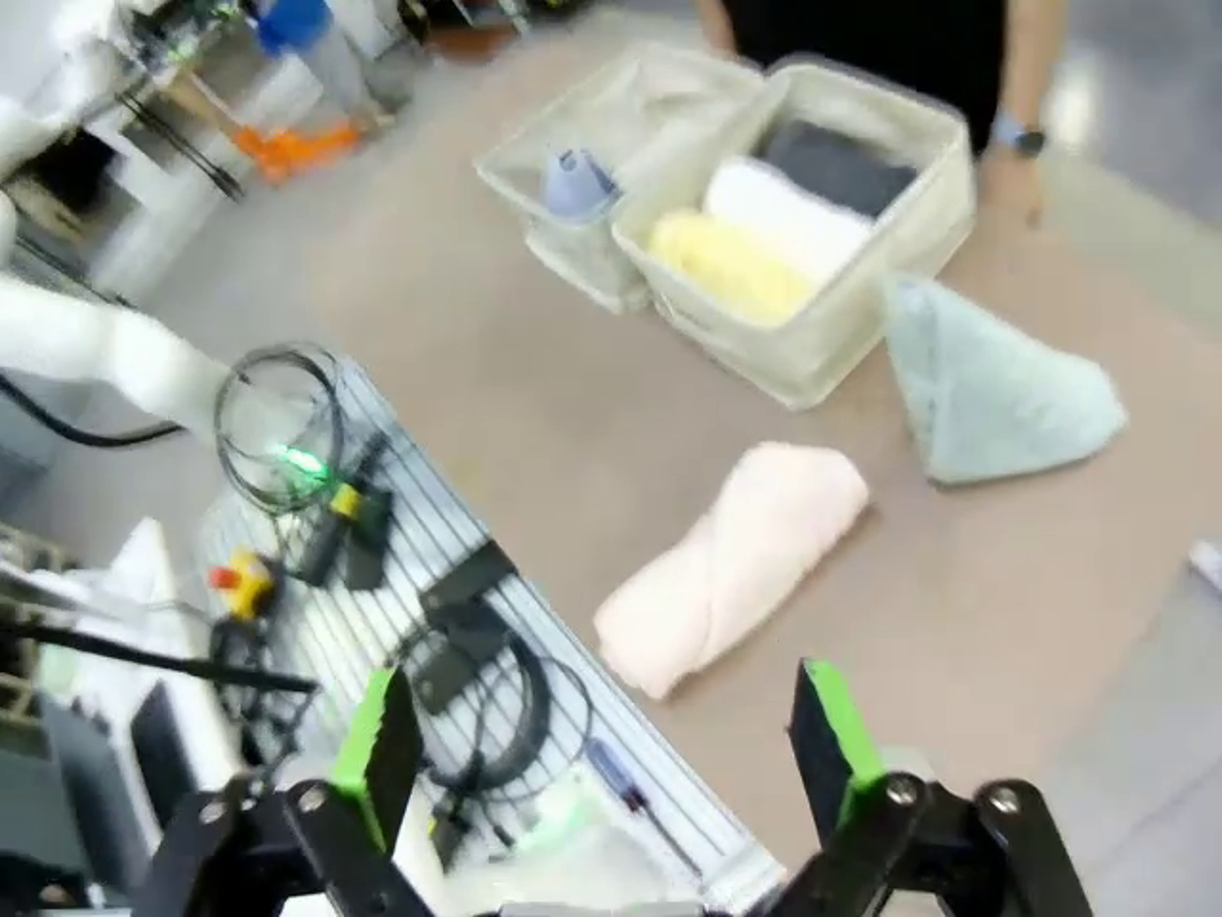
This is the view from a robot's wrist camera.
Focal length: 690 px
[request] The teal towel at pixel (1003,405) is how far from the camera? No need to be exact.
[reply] 43 cm
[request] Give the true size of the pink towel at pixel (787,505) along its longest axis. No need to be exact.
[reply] 24 cm
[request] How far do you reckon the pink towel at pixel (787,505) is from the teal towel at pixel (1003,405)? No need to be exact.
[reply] 18 cm
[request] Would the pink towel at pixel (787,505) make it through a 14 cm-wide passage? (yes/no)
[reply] Yes
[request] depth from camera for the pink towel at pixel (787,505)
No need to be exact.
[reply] 51 cm
